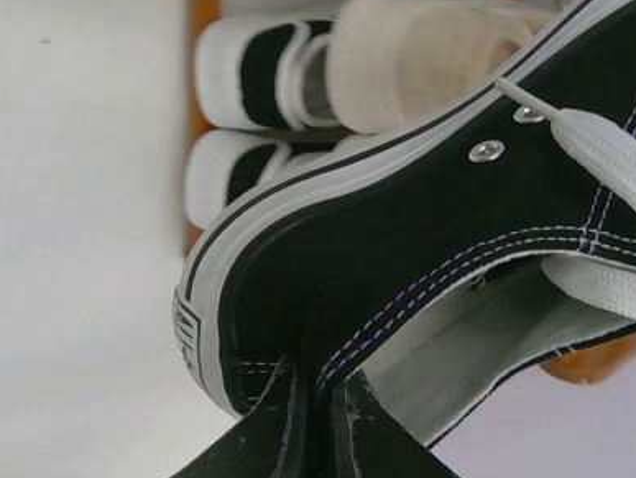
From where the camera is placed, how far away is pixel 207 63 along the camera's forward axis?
1.441 feet

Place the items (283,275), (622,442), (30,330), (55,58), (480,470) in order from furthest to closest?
(480,470)
(622,442)
(30,330)
(55,58)
(283,275)

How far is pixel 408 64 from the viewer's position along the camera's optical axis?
334 mm

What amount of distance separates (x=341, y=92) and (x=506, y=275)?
0.204 meters

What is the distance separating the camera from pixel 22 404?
1.504ft

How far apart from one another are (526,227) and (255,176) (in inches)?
11.80

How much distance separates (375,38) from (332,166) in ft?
0.649

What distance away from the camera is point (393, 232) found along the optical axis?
0.148 metres

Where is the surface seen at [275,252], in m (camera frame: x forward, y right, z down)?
(0.144, -0.009, 0.003)

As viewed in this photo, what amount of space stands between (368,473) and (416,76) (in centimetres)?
28.3

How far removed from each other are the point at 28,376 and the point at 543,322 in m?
0.398

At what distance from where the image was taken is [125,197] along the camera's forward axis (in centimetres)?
47.3

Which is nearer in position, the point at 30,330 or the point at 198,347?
the point at 198,347

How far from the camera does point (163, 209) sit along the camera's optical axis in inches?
19.60

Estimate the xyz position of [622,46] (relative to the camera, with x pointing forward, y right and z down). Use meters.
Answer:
(0.168, 0.080, -0.050)

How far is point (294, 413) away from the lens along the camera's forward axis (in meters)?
0.100

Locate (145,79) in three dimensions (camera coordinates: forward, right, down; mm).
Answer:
(460, -120, -111)

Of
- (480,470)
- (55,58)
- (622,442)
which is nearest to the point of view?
(55,58)

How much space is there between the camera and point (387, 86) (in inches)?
13.45

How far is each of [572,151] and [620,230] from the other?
0.022 metres

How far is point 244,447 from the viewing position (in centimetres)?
8.6

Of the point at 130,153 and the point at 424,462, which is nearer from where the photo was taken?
the point at 424,462

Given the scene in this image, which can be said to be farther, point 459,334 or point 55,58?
point 55,58
